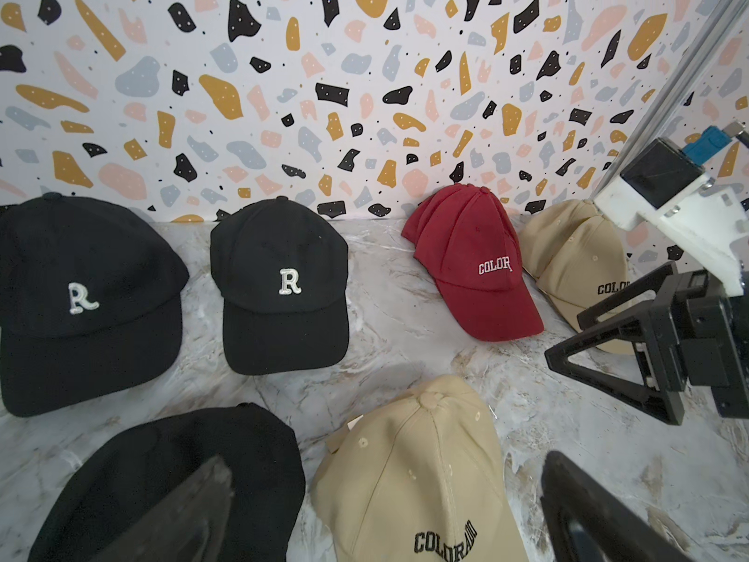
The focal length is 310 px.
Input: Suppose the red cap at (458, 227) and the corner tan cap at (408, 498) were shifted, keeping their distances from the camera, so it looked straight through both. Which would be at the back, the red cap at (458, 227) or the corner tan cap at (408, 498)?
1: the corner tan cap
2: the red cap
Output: 2
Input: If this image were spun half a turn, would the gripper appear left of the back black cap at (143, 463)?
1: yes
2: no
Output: 1
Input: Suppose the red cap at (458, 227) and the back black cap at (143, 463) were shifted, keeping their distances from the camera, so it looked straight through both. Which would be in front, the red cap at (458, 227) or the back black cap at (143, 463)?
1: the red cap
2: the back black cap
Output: 2
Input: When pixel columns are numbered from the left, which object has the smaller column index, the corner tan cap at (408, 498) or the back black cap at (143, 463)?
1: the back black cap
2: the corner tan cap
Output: 1
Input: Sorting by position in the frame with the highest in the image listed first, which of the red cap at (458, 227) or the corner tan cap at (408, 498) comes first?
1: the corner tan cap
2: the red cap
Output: 2
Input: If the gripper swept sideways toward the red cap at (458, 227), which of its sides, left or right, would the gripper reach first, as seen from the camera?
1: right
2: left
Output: 2
